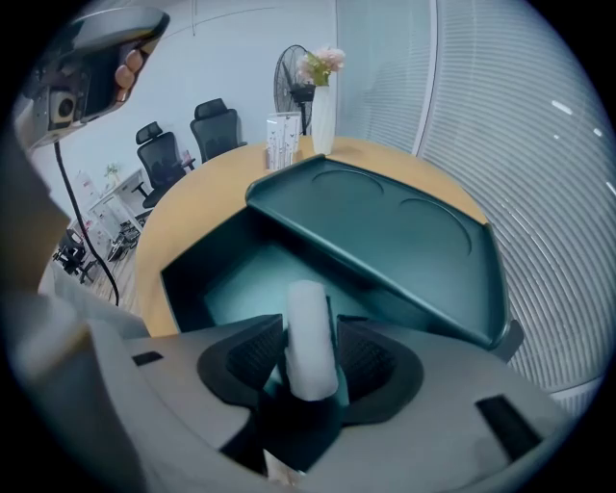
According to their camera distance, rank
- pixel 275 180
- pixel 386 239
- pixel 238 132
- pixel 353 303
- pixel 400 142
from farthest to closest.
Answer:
pixel 238 132
pixel 400 142
pixel 275 180
pixel 353 303
pixel 386 239

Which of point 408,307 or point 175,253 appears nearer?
point 408,307

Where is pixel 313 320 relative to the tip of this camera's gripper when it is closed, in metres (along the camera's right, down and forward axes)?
(0.011, 0.004, -0.006)

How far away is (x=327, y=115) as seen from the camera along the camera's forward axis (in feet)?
1.127

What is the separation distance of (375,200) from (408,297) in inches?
3.82

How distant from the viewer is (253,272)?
0.526 ft

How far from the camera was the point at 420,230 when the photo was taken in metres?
0.108

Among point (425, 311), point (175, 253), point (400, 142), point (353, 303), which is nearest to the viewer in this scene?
point (425, 311)

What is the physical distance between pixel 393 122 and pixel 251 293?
98.9cm

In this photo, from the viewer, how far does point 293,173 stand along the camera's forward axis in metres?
0.170

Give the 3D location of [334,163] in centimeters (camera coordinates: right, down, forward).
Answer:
(3.9, -11.8, 19.4)

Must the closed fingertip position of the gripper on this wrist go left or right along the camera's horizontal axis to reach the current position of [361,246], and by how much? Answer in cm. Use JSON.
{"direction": "right", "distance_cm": 4.5}

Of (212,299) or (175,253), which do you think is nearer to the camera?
(212,299)

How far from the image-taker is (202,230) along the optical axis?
0.217 meters

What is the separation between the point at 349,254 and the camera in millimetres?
95

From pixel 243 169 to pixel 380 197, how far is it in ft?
1.314

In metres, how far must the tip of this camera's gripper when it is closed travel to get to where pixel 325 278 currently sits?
0.056

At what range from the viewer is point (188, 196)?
12.02 inches

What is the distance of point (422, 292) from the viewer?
7.4cm

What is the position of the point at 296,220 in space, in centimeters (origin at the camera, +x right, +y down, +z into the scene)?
(-0.9, -2.0, 12.0)

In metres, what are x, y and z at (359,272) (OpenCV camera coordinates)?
(0.034, 0.019, 0.091)

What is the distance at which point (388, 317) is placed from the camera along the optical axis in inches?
4.80

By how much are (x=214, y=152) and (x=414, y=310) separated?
197.6 centimetres

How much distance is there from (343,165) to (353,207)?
98 mm

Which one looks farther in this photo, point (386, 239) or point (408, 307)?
point (386, 239)

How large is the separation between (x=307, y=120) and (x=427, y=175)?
116.5cm

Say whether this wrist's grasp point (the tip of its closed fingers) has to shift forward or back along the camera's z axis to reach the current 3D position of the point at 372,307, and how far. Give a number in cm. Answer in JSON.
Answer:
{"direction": "forward", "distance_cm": 2.3}
